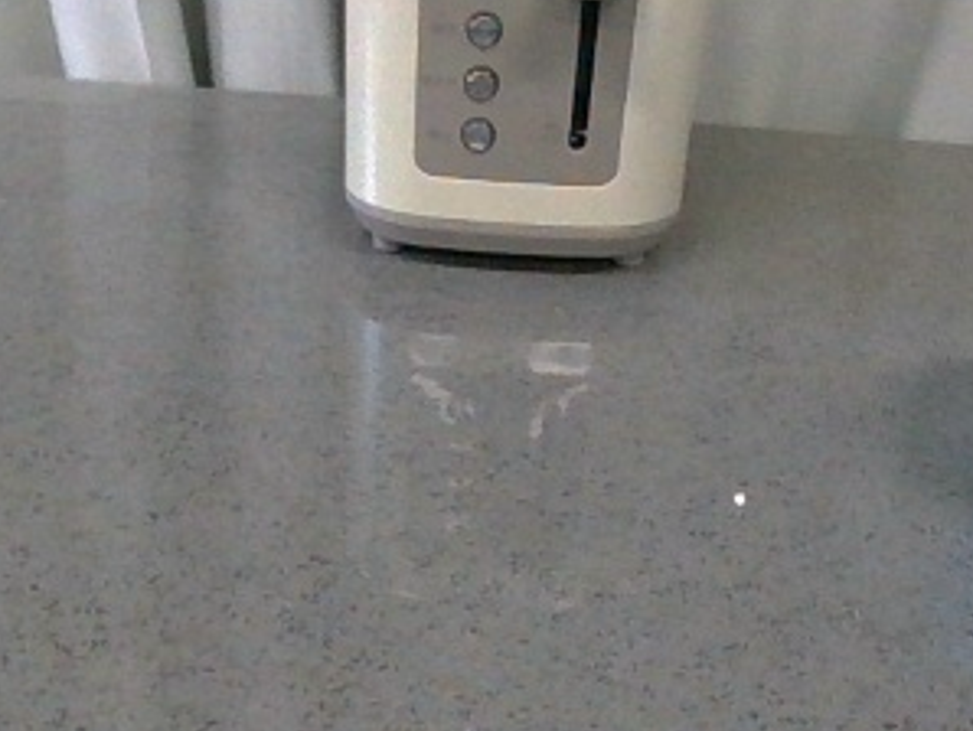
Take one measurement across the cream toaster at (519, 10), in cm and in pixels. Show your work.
Actual size ≈ 14.8 cm
Opposite edges: (347, 1), (706, 21)
Size in the image = sqrt((706 - 347)^2 + (21 - 1)^2) = 360 px
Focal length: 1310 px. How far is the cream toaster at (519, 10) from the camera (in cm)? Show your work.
Distance = focal length * actual size / size in the image = 1310 * 14.8 / 360 = 53.9 cm
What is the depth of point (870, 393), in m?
0.505
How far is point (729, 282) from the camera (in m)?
0.602
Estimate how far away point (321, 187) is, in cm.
68.7
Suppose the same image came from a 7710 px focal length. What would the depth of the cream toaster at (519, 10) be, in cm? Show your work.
Distance = focal length * actual size / size in the image = 7710 * 14.8 / 360 = 317.0 cm
